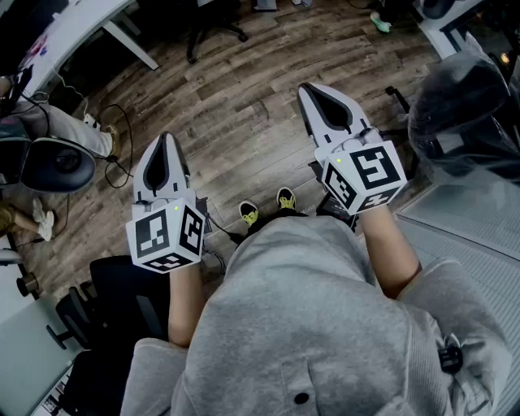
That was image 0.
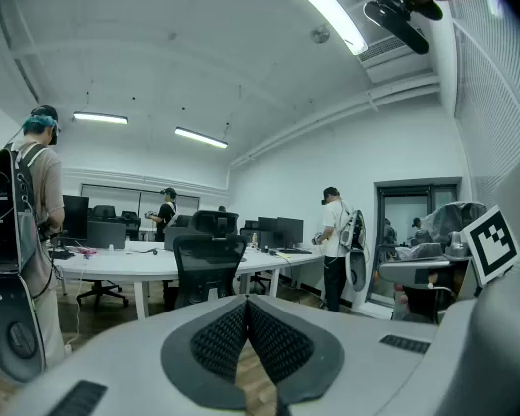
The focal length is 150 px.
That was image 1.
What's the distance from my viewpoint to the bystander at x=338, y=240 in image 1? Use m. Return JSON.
{"estimate_m": 1.60}
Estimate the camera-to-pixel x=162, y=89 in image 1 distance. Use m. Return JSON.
{"estimate_m": 2.20}
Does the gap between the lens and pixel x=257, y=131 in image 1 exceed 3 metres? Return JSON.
{"estimate": true}
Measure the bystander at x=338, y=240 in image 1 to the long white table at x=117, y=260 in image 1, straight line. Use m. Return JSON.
{"estimate_m": 2.10}
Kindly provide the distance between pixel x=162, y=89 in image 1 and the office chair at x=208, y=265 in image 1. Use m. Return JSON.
{"estimate_m": 3.37}
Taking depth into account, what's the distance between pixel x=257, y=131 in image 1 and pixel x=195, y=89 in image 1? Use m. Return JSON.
{"estimate_m": 1.81}
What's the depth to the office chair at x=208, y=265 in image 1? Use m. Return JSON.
{"estimate_m": 0.94}
